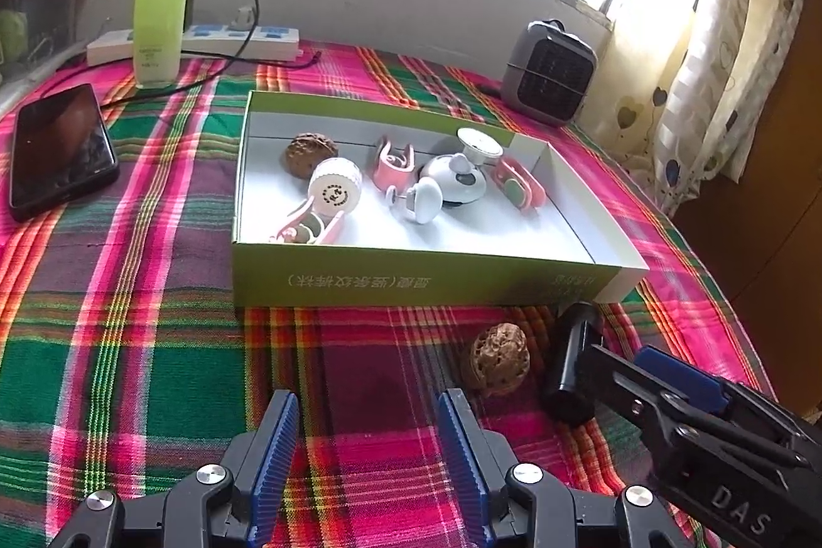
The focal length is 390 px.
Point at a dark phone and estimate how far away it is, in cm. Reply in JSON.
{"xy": [61, 150], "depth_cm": 17.7}
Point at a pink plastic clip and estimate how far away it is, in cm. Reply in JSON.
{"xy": [515, 181], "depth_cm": 25.6}
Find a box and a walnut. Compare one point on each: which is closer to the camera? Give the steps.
Box: pixel (571, 244), depth ≈ 25.1 cm
Walnut: pixel (494, 362), depth ≈ 14.0 cm
Comparison: 14.0 < 25.1
Closer: walnut
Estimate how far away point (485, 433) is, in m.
0.094
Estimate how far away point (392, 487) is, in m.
0.124
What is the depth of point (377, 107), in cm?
23.7
